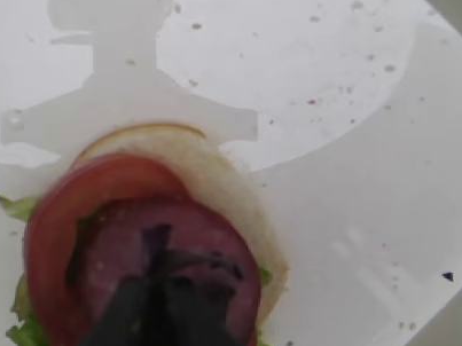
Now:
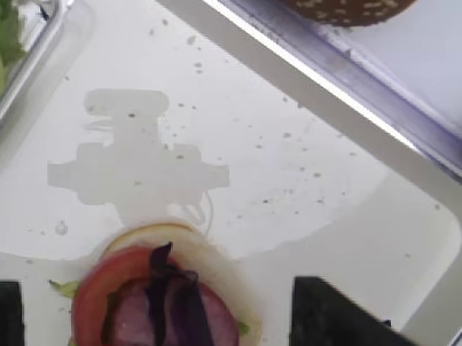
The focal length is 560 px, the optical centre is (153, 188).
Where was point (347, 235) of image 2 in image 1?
[418, 158]
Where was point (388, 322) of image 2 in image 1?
[449, 275]
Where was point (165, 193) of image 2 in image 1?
[170, 79]
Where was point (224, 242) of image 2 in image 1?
[246, 156]
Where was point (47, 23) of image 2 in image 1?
out of view
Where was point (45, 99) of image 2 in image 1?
out of view
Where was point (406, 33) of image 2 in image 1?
out of view
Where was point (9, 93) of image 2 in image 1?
out of view
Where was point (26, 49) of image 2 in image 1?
out of view
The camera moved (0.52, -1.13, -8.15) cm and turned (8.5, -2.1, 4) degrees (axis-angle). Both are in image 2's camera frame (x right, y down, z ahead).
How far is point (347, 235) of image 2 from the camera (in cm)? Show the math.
In image 1: (418, 158)
Lens distortion: small
Corrected for the turn = (418, 158) rotated by (-8.5, 2.1, -4) degrees = (444, 222)
Shift in x = 444 - 347 = 97 px
Pixels from centre = 444 - 153 = 291 px
Depth = (focal length × move right - pixels from centre × move ahead) / shift = (560 × 0.52 - 291 × (-8.15)) / 97 = (291.2 - (-2371.65)) / 97 = 2662.85 / 97 = 27.5 cm
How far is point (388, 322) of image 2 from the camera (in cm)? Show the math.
In image 1: (449, 275)
Lens distortion: small
Corrected for the turn = (449, 275) rotated by (-8.5, 2.1, -4) degrees = (495, 342)
Shift in x = 495 - 388 = 107 px
Pixels from centre = 495 - 153 = 342 px
Depth = (focal length × move right - pixels from centre × move ahead) / shift = (560 × 0.52 - 342 × (-8.15)) / 107 = (291.2 - (-2787.3)) / 107 = 3078.5 / 107 = 28.8 cm
